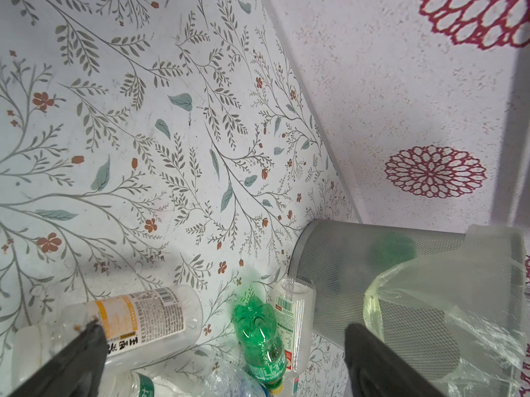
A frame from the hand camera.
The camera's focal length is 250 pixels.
Question: I need the width of the green bottle @ column 254, row 317. In centimetres, please. Roughly is fine. Reply in plain English.
Answer: A grasp on the green bottle @ column 254, row 317 requires a jaw opening of about 6cm.

